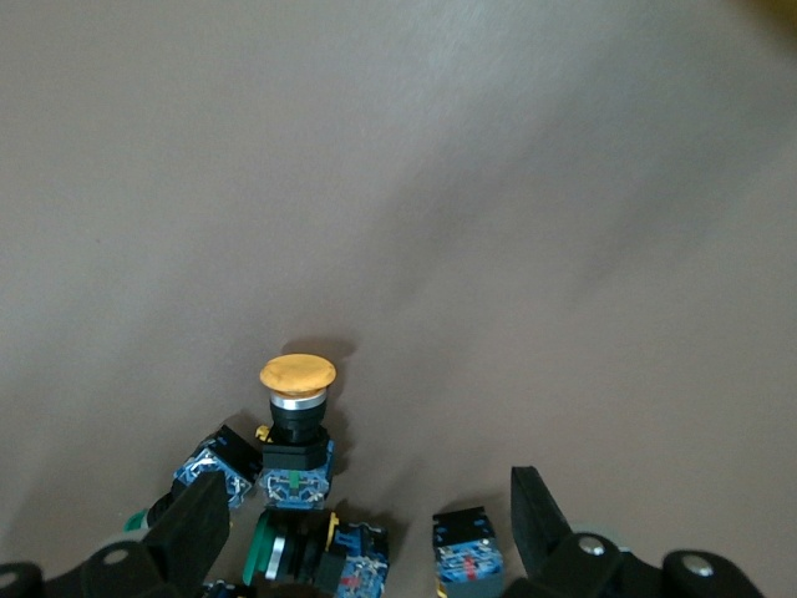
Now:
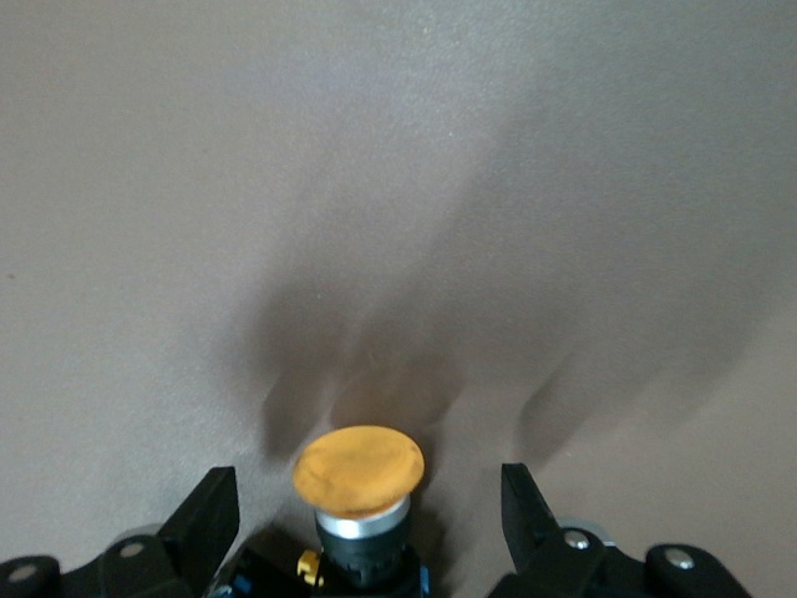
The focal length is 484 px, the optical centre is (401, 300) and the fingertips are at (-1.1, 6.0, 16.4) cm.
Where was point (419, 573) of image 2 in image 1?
[327, 442]
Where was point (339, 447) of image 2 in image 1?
[288, 362]
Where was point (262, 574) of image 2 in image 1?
[233, 440]
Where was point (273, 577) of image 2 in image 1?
[240, 443]
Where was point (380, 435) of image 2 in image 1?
[312, 359]
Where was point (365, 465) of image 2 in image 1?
[302, 371]
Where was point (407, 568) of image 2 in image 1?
[321, 437]
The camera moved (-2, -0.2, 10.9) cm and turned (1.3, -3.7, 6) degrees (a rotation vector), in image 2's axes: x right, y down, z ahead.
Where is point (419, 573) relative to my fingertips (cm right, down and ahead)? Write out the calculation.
Match in image 1: (327, 442)
Lens distortion: small
With the camera's turn undone = (327, 442) rotated by (-1.3, 3.7, -6) degrees = (374, 458)
Parallax in y = 458 - 573 = -115 px
Pixels from centre = 458 - 300 = 158 px
Depth = (focal length * move down - pixels from centre * move ahead) / parallax = (484 * (-0.2) - 158 * 10.9) / (-115) = (-96.8 - 1722.2) / (-115) = -1819 / (-115) = 15.8 cm
Right of the camera = (x - centre x) * depth / focal length = (419 - 401) * 15.8 / 484 = 0.6 cm
Down from the camera = (y - centre y) * depth / focal length = (573 - 300) * 15.8 / 484 = 8.9 cm
Offset = (right, down, depth) - fingertips = (0.6, 8.9, 15.8) - (-1.1, 6.0, 16.4) = (1.7, 2.9, -0.6) cm
If I closed now, would that point be between the fingertips? no
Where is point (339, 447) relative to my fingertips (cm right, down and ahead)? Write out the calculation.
Match in image 1: (288, 362)
Lens distortion: small
With the camera's turn undone = (288, 362) rotated by (-1.3, 3.7, -6) degrees = (328, 382)
Parallax in y = 382 - 447 = -65 px
Pixels from centre = 382 - 300 = 82 px
Depth = (focal length * move down - pixels from centre * move ahead) / parallax = (484 * (-0.2) - 82 * 10.9) / (-65) = (-96.8 - 893.8) / (-65) = -990.6 / (-65) = 15.2 cm
Right of the camera = (x - centre x) * depth / focal length = (339 - 401) * 15.2 / 484 = -1.9 cm
Down from the camera = (y - centre y) * depth / focal length = (447 - 300) * 15.2 / 484 = 4.6 cm
Offset = (right, down, depth) - fingertips = (-1.9, 4.6, 15.2) - (-1.1, 6.0, 16.4) = (-0.8, -1.4, -1.2) cm
If I closed now, would that point be between the fingertips? maybe
